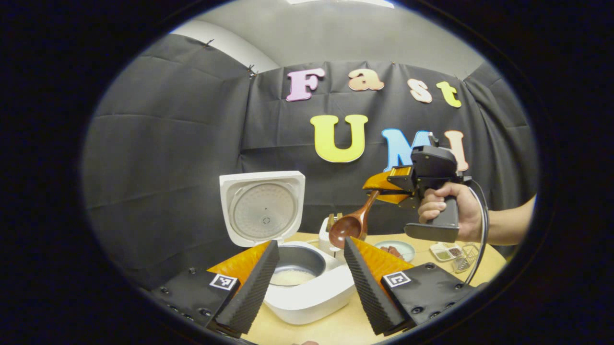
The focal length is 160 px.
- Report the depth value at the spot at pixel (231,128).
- 93.6 cm
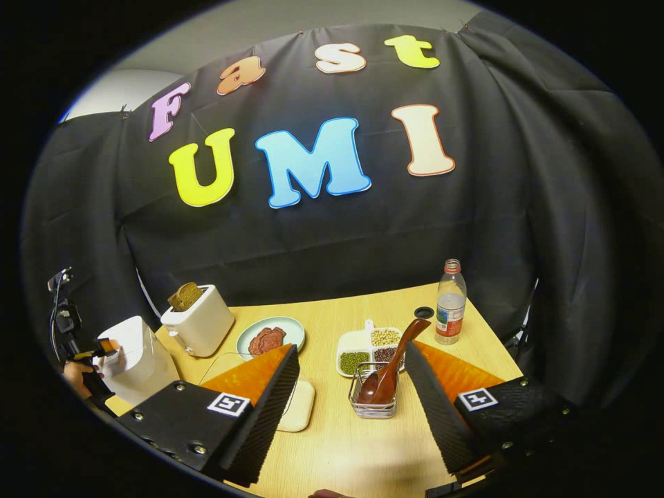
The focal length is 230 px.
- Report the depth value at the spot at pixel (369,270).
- 77.8 cm
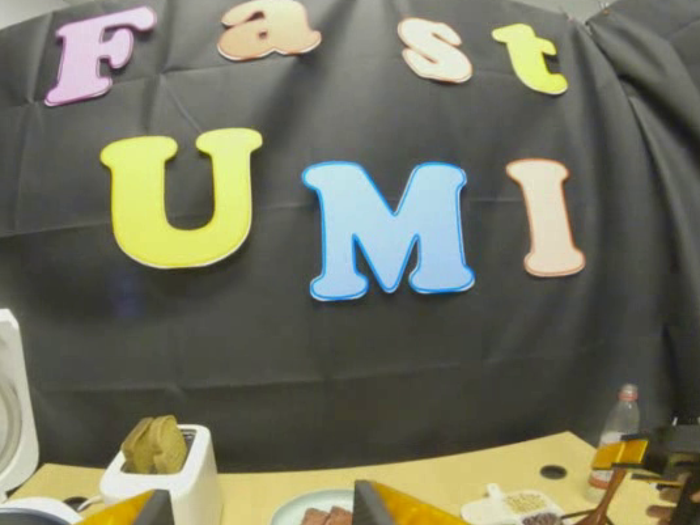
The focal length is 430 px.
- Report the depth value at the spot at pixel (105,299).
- 78.3 cm
